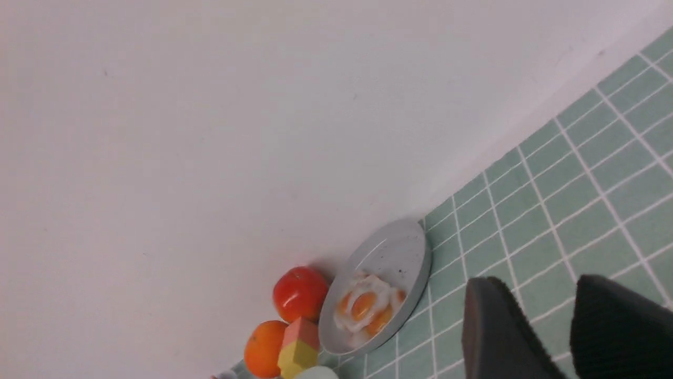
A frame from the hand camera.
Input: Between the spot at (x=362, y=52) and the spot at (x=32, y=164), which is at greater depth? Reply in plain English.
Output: Out of the spot at (x=362, y=52) and the spot at (x=32, y=164), the one further from the camera is the spot at (x=32, y=164).
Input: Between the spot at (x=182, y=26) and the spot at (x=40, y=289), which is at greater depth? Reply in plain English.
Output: Seen from the camera, of the spot at (x=182, y=26) and the spot at (x=40, y=289) the further one is the spot at (x=40, y=289).
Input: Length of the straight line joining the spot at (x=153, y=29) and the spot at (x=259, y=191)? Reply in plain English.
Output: Straight-line distance, the spot at (x=153, y=29) to the spot at (x=259, y=191): 8.8 inches.
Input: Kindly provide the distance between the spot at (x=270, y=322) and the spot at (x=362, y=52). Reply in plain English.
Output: The actual distance between the spot at (x=270, y=322) and the spot at (x=362, y=52) is close to 14.5 inches.
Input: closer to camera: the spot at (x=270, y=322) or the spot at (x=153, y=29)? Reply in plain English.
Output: Measured from the camera, the closer of the spot at (x=270, y=322) and the spot at (x=153, y=29) is the spot at (x=153, y=29).
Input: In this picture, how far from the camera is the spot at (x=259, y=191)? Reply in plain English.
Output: Looking through the camera, the spot at (x=259, y=191) is about 24.5 inches away.
